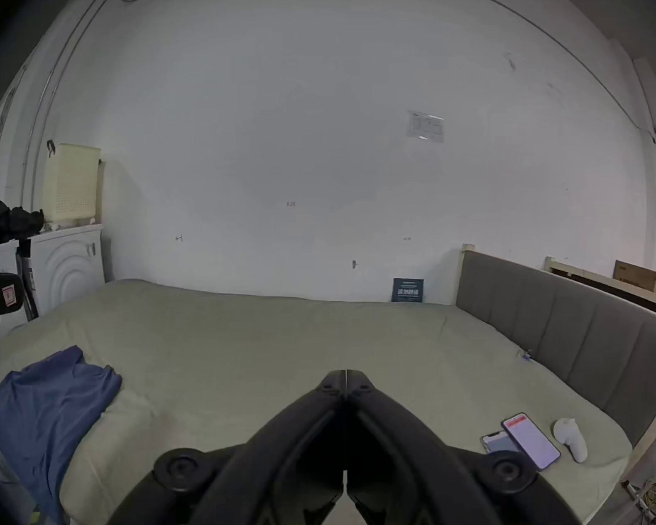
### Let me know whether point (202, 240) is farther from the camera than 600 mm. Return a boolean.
True

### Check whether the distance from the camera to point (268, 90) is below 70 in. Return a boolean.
True

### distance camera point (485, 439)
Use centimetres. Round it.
32 cm

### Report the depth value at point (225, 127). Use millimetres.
1046 mm

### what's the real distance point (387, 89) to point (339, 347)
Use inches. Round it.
50 in

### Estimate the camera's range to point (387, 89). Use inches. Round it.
40 in

